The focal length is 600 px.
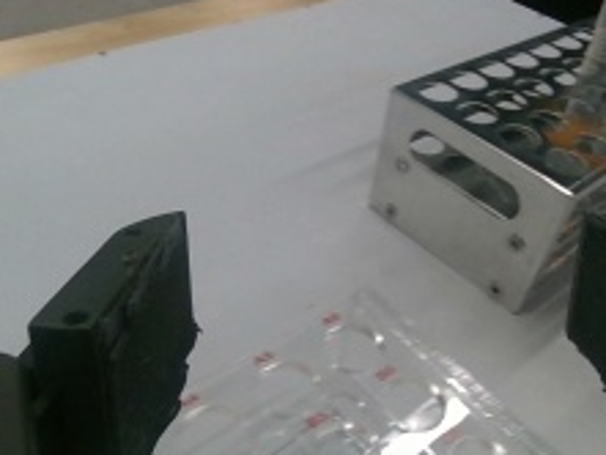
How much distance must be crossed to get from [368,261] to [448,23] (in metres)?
0.332

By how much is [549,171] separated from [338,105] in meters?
0.200

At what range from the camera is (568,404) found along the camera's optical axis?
9.54 inches

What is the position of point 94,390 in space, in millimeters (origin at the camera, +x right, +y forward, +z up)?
(-24, 70, -19)

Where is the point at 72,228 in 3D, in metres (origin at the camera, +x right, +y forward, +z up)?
(-0.115, 0.301, -0.001)

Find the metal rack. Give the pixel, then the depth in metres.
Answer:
(453, 206), 0.282 metres

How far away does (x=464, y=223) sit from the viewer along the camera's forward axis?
28.0cm

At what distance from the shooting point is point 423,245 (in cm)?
30.7

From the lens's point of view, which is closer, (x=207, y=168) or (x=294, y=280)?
(x=294, y=280)

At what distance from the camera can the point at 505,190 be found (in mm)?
274

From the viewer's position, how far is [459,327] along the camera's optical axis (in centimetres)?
27.0

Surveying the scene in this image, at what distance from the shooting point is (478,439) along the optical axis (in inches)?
5.88

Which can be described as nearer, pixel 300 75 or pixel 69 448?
pixel 69 448

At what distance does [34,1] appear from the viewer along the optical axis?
2139 mm

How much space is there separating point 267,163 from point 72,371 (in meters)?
0.292

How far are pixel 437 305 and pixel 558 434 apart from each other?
0.076 meters

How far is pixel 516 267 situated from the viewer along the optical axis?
0.871 feet

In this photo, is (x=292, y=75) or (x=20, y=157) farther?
(x=292, y=75)
